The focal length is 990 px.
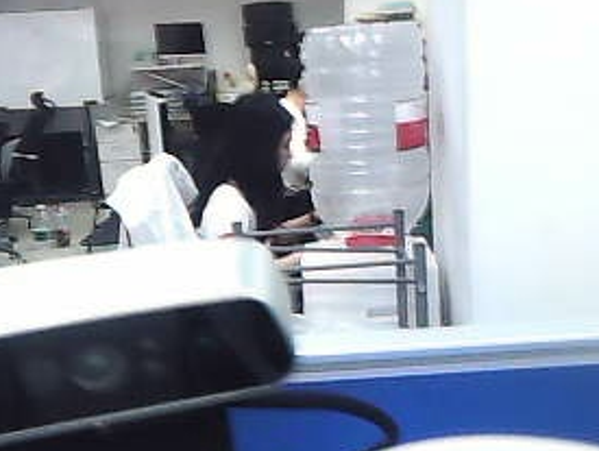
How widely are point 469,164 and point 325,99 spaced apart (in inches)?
24.29

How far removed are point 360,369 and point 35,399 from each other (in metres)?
0.442

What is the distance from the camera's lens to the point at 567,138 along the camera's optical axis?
1.649 meters

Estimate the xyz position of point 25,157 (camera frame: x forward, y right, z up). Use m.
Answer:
(5.462, -1.494, 0.365)

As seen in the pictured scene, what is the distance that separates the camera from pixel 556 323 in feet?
2.129

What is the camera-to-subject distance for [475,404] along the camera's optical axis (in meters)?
0.615

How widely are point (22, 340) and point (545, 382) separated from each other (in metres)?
0.486

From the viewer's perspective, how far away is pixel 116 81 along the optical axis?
20.846 feet

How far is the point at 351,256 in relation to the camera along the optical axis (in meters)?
2.098

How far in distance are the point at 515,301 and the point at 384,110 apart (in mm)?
645

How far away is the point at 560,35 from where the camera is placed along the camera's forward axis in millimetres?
1620

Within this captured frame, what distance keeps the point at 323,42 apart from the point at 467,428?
5.462ft

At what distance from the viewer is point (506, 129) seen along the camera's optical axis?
1655mm

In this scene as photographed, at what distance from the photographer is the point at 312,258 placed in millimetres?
2122

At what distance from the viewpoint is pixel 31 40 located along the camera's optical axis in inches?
240.54

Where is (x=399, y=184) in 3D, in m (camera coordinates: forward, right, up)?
(2.209, 0.224, 0.092)

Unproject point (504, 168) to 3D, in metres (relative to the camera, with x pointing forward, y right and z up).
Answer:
(1.668, 0.345, 0.095)
